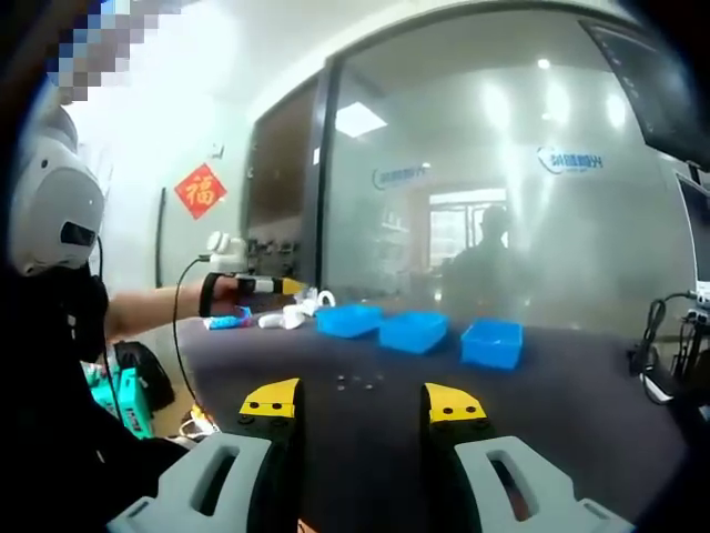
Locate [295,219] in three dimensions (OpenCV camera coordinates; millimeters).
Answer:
(-429, -326, 1339)

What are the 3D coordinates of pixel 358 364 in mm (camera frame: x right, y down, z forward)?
(-15, 164, 404)

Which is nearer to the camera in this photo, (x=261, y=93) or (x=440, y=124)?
(x=440, y=124)

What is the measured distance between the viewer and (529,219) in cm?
57.4

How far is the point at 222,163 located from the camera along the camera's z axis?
1463mm

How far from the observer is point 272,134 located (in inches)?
59.09

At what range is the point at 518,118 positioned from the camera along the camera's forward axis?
54.0 cm

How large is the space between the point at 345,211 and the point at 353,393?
83.9 cm

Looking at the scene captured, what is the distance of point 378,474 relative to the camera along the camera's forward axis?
0.149 meters

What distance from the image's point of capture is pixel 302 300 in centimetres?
86.2

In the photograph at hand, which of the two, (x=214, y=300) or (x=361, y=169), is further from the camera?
(x=361, y=169)

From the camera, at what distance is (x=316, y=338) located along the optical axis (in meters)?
0.555

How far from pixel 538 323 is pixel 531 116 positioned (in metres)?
0.685

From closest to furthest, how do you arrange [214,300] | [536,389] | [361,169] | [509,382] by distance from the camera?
[536,389] < [509,382] < [214,300] < [361,169]

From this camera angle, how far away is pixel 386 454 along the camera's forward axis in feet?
0.579

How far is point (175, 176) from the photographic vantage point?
3.947 ft

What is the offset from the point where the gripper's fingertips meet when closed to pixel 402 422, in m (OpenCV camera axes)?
(0.029, 0.116, 0.103)

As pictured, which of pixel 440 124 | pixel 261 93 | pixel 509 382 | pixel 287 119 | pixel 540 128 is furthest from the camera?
pixel 261 93

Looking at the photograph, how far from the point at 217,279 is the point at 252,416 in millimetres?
348

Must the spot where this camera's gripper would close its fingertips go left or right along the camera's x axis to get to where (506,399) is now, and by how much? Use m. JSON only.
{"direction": "right", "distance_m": 0.180}

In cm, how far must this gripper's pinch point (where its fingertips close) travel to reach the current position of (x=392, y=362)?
30.8

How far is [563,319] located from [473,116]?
0.739 m

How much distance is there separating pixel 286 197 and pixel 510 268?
131.1cm

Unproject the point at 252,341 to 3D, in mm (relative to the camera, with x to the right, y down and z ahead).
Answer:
(-267, 157, 485)

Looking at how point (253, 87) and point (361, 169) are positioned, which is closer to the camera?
point (361, 169)

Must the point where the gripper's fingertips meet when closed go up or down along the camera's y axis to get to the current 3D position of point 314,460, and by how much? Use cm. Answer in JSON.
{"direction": "down", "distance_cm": 11.8}

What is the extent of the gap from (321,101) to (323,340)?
1242 millimetres
